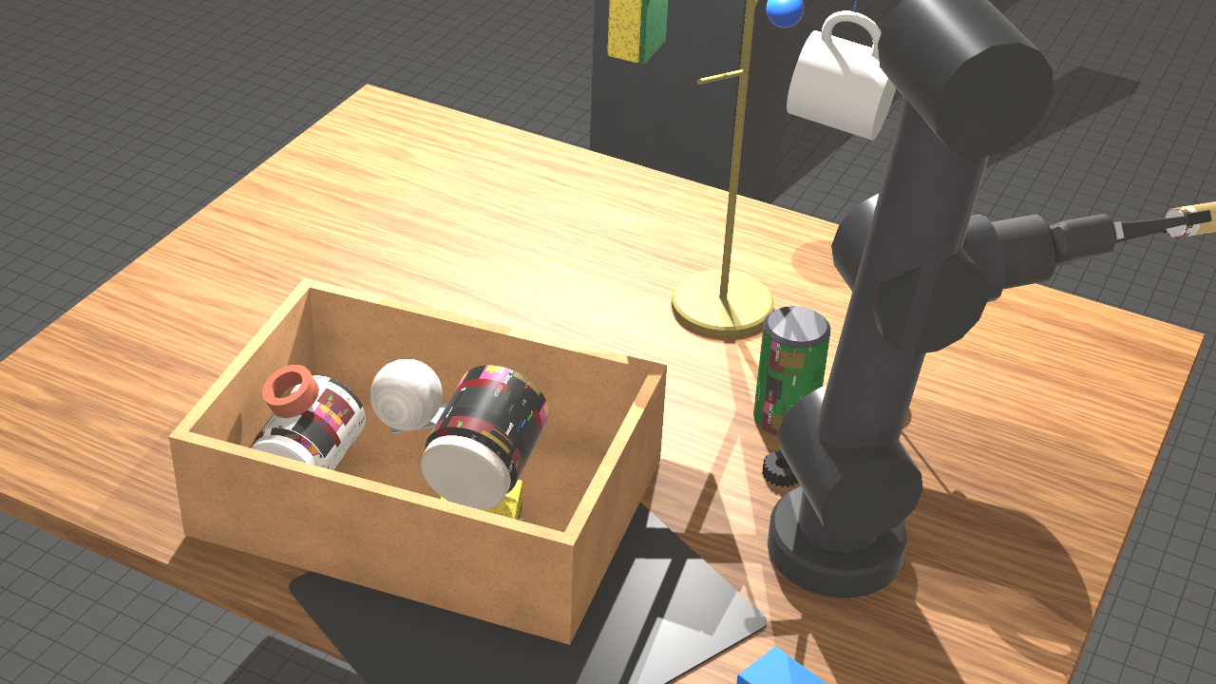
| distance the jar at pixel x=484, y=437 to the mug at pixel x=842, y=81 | 0.50 meters |
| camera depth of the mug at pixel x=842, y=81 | 1.65 meters |
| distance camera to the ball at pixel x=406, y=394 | 1.57 meters |
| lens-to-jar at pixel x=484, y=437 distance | 1.49 meters |
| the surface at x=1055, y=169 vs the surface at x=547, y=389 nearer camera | The surface at x=547, y=389 |
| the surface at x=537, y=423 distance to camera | 1.54 meters |
